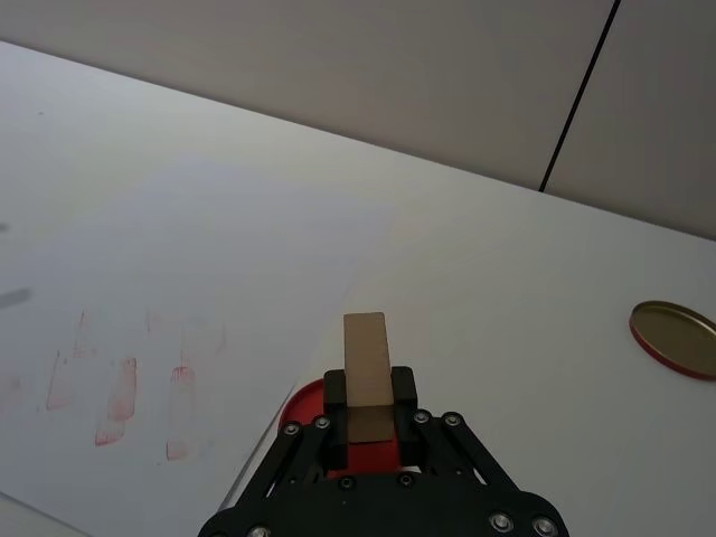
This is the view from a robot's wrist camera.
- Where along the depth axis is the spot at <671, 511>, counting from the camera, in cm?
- Approximately 20.7 centimeters.
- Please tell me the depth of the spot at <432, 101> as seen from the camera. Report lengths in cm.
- Approximately 45.6 centimeters.
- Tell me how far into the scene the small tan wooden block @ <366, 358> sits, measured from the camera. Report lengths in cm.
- Approximately 16.9 centimeters.
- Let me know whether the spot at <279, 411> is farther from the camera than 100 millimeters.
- Yep.
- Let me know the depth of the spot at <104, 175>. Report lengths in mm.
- Approximately 374 millimeters.
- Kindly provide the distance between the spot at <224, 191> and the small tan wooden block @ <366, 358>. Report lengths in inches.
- Approximately 10.2 inches.
